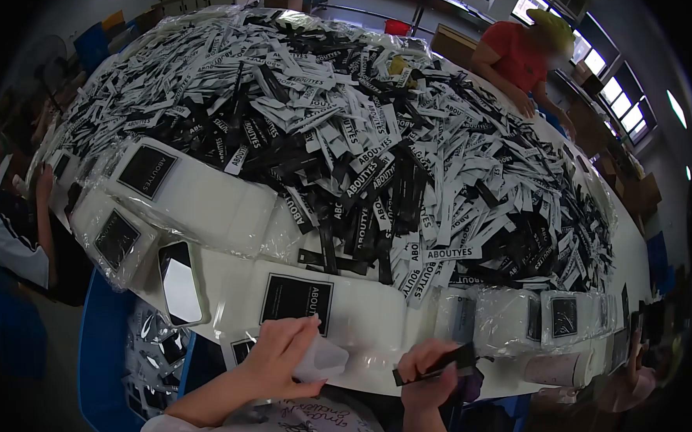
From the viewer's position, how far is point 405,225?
418 millimetres

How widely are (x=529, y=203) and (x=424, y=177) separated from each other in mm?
245

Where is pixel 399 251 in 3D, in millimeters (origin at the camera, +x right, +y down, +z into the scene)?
(96, 63, 420)

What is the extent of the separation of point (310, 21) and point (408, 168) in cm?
78.9

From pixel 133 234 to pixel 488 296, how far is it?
631 millimetres

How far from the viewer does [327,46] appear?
584mm

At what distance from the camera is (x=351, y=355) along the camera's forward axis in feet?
1.062

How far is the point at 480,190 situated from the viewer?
42.5 cm

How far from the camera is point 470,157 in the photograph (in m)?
0.448

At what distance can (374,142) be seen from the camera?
428mm

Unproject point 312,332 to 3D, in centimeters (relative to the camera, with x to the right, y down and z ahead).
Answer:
(-3.4, 12.2, 22.9)

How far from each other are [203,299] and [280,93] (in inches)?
16.56

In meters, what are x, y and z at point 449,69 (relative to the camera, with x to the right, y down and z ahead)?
(0.387, -0.546, 0.707)

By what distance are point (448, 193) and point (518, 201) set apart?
163 millimetres

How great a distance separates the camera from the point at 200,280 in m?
0.350

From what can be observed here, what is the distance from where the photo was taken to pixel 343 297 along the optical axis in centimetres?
34.9

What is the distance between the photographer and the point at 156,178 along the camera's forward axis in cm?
29.4

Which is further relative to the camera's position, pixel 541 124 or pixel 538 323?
pixel 541 124

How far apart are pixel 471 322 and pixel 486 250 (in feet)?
0.443
